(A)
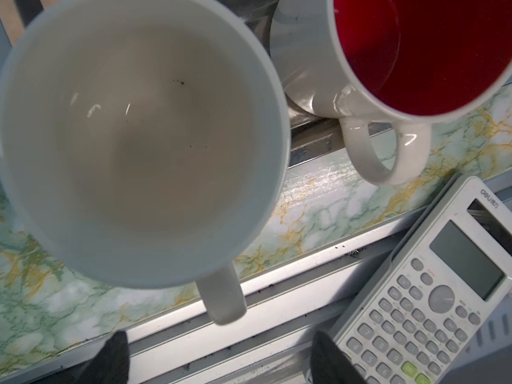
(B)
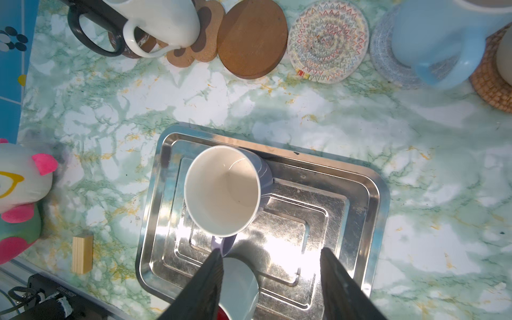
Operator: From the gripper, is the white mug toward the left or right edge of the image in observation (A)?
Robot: left
